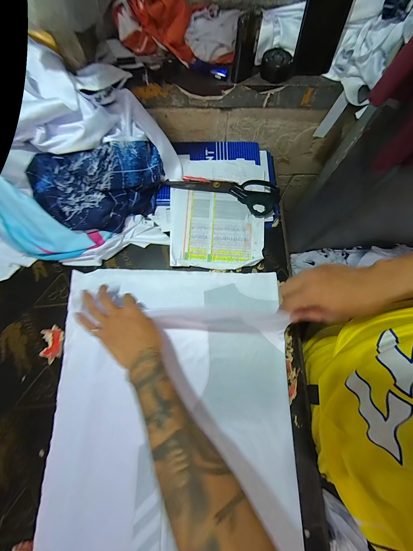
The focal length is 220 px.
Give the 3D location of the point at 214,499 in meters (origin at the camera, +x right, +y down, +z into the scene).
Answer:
(0.008, 0.216, 0.209)

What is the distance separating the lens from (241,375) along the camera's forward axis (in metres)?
0.442

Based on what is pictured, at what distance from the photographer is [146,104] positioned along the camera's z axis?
46.8 centimetres

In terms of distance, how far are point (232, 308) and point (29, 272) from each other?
1.548ft

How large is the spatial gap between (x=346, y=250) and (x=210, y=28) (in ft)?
3.299

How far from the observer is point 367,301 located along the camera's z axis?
0.922ft

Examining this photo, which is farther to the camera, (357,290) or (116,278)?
(116,278)

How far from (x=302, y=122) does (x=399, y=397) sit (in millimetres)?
584

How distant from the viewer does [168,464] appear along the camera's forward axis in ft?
0.768

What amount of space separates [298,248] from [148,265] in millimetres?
872

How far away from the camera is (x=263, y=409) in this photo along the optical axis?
42.7cm

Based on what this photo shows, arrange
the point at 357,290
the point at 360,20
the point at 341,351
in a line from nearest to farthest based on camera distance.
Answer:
1. the point at 357,290
2. the point at 341,351
3. the point at 360,20

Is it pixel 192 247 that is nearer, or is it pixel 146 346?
pixel 146 346

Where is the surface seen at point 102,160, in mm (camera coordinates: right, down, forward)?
(-200, -221, 416)

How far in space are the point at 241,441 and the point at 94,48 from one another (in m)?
0.788

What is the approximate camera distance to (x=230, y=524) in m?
0.196

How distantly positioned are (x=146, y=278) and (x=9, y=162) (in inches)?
12.81

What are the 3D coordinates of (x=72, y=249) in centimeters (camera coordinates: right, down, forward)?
(-29.6, -5.7, 47.9)

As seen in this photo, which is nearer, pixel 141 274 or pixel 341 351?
pixel 341 351

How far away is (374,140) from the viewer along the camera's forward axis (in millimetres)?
462

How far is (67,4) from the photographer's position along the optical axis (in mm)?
309

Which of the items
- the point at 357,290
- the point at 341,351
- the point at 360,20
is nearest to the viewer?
the point at 357,290

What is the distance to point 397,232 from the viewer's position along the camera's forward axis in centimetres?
95.5
